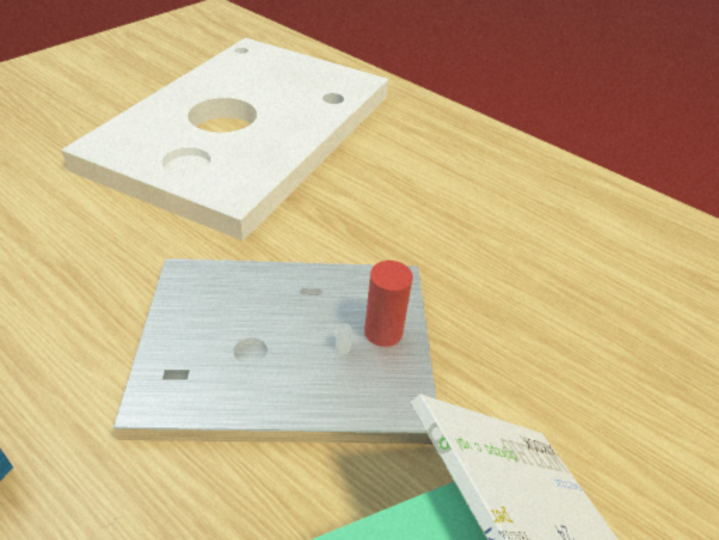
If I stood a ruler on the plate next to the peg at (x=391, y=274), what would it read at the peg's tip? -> 3.7cm
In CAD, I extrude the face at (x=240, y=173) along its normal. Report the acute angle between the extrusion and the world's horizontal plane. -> 90°
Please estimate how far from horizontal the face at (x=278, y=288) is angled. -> 0°
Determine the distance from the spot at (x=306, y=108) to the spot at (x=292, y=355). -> 20.5cm
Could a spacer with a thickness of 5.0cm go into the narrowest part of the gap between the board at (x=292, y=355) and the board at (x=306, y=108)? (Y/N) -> N
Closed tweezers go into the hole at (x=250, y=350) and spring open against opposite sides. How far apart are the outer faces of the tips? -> 1.5cm
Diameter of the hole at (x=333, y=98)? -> 1.6cm
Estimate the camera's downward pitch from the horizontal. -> 44°
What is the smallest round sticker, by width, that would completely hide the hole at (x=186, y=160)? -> 2.8cm
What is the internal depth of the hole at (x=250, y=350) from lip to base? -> 0.5cm
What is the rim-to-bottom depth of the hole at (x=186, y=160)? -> 0.6cm
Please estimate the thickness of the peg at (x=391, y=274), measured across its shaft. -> 1.8cm
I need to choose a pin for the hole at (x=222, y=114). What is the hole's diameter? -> 4.5cm
